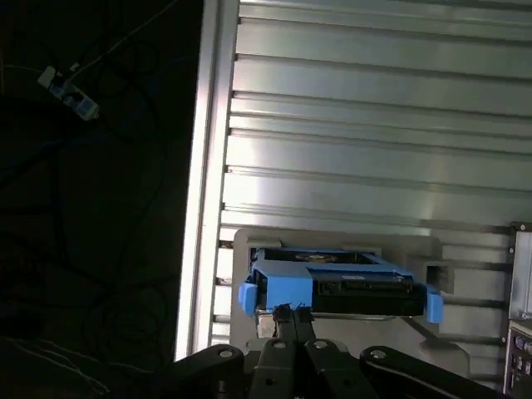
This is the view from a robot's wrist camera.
i need the depth for the power strip
[1] 62.2 inches
[2] 31.1 inches
[3] 88.1 inches
[4] 44.0 inches
Answer: [4]
what length is the power strip
[1] 1.6 inches
[2] 9.3 inches
[3] 5.2 inches
[4] 2.9 inches
Answer: [2]
the power strip how wide
[1] 1.5 inches
[2] 2.7 inches
[3] 0.8 inches
[4] 4.8 inches
Answer: [2]
